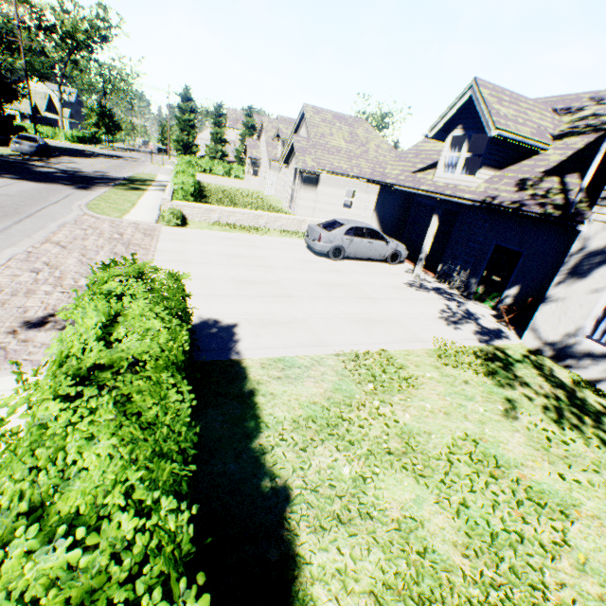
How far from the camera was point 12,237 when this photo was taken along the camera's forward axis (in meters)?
9.16

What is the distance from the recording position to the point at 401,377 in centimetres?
609

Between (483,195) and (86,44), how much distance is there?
63.4 meters

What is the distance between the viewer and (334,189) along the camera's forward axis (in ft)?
73.4

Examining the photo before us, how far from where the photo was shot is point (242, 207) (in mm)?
21516

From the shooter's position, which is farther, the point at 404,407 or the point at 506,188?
the point at 506,188

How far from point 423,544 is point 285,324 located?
15.8 feet

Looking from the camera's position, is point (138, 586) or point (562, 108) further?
point (562, 108)

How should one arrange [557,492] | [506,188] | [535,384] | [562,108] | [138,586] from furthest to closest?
[562,108]
[506,188]
[535,384]
[557,492]
[138,586]

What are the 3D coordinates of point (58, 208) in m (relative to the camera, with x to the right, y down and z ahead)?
(-10.44, -4.02, 12.93)

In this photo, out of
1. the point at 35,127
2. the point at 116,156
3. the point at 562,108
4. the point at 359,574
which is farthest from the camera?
the point at 116,156

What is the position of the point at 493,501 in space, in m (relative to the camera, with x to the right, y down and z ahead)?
(2.49, 2.59, 3.96)

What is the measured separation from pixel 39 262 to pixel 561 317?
44.5 feet

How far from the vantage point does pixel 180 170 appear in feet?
61.8

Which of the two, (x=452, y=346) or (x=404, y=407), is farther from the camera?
(x=452, y=346)

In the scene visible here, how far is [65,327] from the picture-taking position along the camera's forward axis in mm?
5613

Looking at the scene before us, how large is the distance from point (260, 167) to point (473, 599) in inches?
1643

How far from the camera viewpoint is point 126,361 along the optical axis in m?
2.71

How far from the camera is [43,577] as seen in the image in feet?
4.15

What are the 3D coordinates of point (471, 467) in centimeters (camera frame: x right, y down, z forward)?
(244, 238, 439)

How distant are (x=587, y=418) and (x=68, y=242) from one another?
14.0 m

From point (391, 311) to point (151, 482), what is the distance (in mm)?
8286

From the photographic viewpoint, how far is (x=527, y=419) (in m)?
5.49
